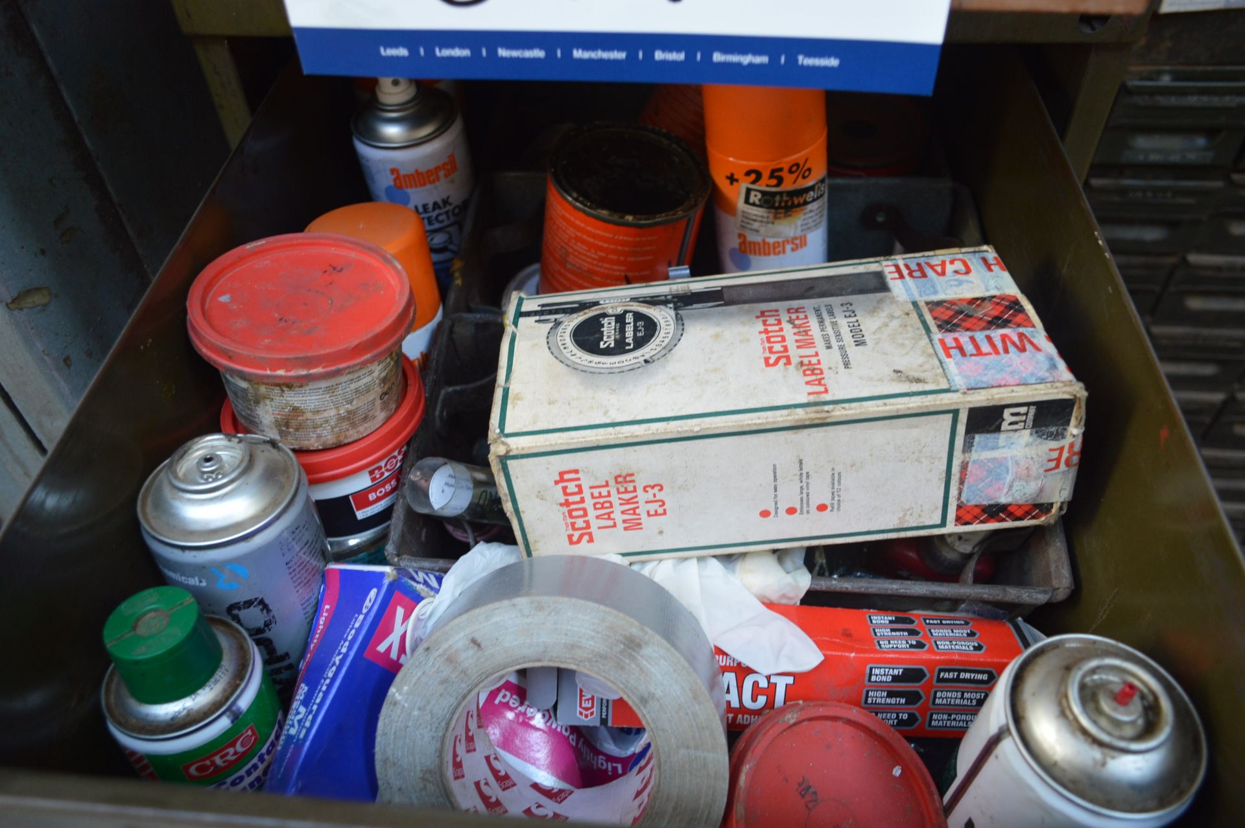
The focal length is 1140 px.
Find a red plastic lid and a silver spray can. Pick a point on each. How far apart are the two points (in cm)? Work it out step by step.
Red plastic lid: at (299, 308), depth ≈ 50.4 cm
Silver spray can: at (240, 539), depth ≈ 44.7 cm
Offset across the image ≈ 9.6 cm
Depth offset = 50.4 - 44.7 = 5.7 cm
Total distance = √(offset across the image² + depth offset²) = √(9.6² + 5.7²) = 11.2 cm
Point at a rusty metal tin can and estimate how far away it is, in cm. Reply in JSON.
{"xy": [1079, 742], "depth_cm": 37.5}
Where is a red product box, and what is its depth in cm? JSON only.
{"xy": [875, 669], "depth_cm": 47.5}
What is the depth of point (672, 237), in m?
0.57
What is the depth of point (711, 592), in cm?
49.8
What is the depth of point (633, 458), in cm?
47.2
